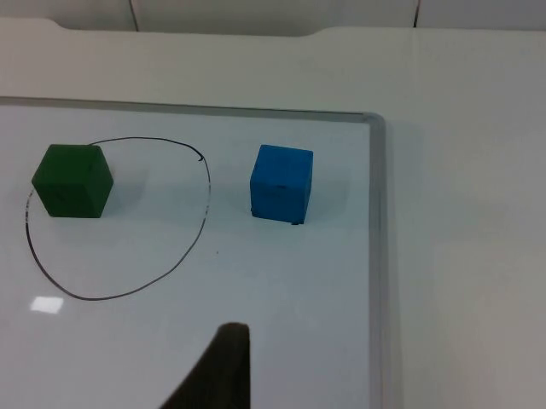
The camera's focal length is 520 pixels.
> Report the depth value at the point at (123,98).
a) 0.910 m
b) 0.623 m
b
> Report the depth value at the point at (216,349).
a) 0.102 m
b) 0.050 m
a
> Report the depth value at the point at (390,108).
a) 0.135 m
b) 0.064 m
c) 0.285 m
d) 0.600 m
d
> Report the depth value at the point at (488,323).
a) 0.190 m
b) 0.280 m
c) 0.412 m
c
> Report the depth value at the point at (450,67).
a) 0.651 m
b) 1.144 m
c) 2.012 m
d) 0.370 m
a
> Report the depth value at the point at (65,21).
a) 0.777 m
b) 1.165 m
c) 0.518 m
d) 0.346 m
a
